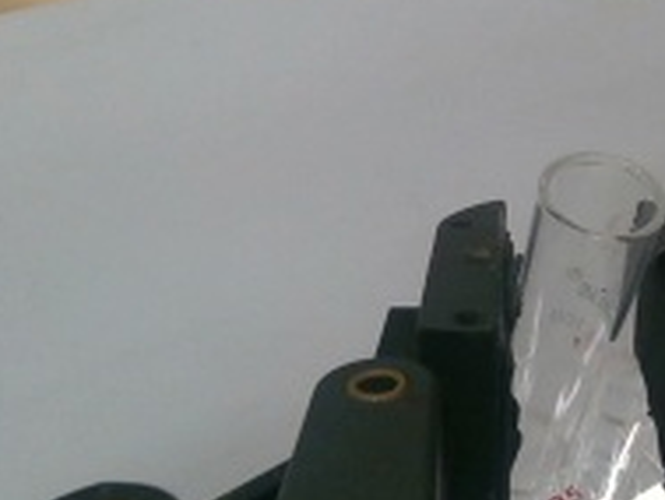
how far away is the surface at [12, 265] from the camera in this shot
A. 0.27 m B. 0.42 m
A. 0.27 m

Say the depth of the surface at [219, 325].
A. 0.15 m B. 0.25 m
B. 0.25 m

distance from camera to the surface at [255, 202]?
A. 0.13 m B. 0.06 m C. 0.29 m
C. 0.29 m

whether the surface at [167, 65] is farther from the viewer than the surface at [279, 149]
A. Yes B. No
A. Yes

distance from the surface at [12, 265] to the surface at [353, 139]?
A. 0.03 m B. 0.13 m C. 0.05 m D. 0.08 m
B. 0.13 m

